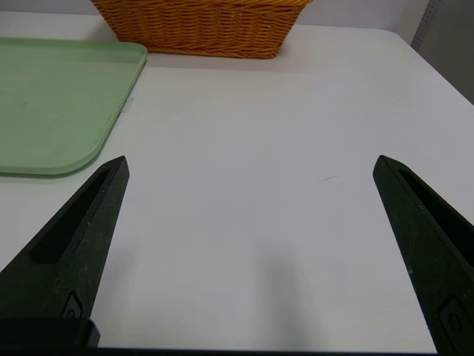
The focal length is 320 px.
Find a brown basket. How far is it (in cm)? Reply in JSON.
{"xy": [238, 28], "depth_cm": 41.4}
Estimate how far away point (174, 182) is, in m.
0.265
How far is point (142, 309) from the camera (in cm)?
18.7
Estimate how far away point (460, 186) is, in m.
0.273
